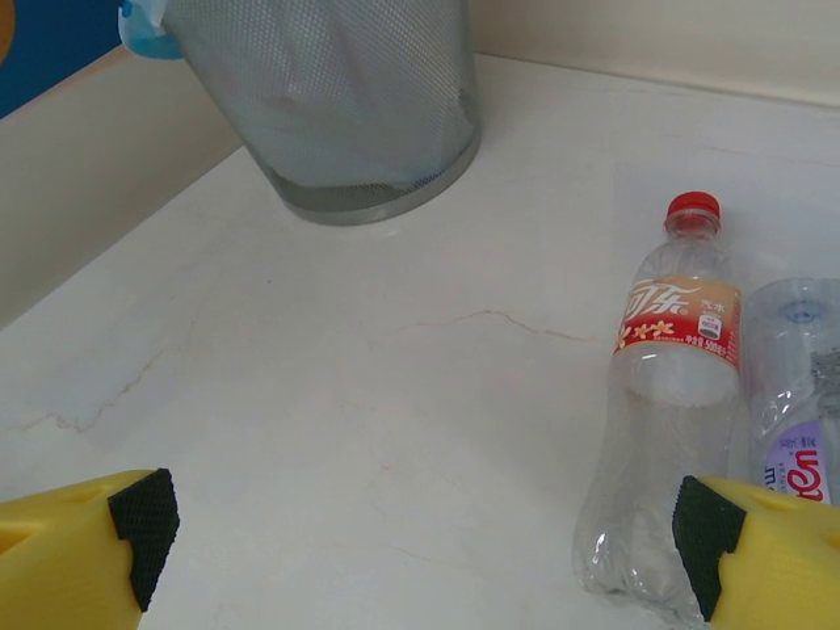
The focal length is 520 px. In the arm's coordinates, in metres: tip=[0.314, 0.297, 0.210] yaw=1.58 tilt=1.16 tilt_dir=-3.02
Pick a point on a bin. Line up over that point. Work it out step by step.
Bin: at (341, 105)
Where the gripper would land: below the image
Error right in the image ≈ -0.081 m
Error up in the image ≈ 0.313 m
Image right, in the arm's axes = (cos(yaw), sin(yaw)) = (cos(1.58), sin(1.58)) = (-0.009, 1.000)
Image up, in the arm's axes = (-sin(yaw), cos(yaw)) = (-1.000, -0.009)
Move = error right × image right + error up × image up = -0.081 × (-0.009, 1.000) + 0.313 × (-1.000, -0.009) = (-0.312, -0.084) m
Target = tip + move = (0.314, 0.297) + (-0.312, -0.084) = (0.002, 0.213) m
Length of the move = √((-0.312)² + (-0.084)²) = 0.323 m
Lined up before the move (within 0.02 m)? 0.323 ≥ 0.02, so no
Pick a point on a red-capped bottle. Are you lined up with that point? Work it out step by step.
Red-capped bottle: at (670, 395)
Where the gripper would land: below the image
Error right in the image ≈ 0.086 m
Error up in the image ≈ 0.095 m
Image right, in the arm's axes = (cos(yaw), sin(yaw)) = (cos(1.58), sin(1.58)) = (-0.009, 1.000)
Image up, in the arm's axes = (-sin(yaw), cos(yaw)) = (-1.000, -0.009)
Move = error right × image right + error up × image up = 0.086 × (-0.009, 1.000) + 0.095 × (-1.000, -0.009) = (-0.096, 0.085) m
Target = tip + move = (0.314, 0.297) + (-0.096, 0.085) = (0.218, 0.382) m
Length of the move = √((-0.096)² + 0.085²) = 0.128 m
Lined up (within 0.02 m)? 0.128 ≥ 0.02, so no
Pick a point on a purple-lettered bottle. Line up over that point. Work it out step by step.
Purple-lettered bottle: at (794, 408)
Where the gripper would land: below the image
Error right in the image ≈ 0.136 m
Error up in the image ≈ 0.082 m
Image right, in the arm's axes = (cos(yaw), sin(yaw)) = (cos(1.58), sin(1.58)) = (-0.009, 1.000)
Image up, in the arm's axes = (-sin(yaw), cos(yaw)) = (-1.000, -0.009)
Move = error right × image right + error up × image up = 0.136 × (-0.009, 1.000) + 0.082 × (-1.000, -0.009) = (-0.083, 0.135) m
Target = tip + move = (0.314, 0.297) + (-0.083, 0.135) = (0.231, 0.432) m
Length of the move = √((-0.083)² + 0.135²) = 0.158 m
Lined up before the move (within 0.02 m)? 0.158 ≥ 0.02, so no
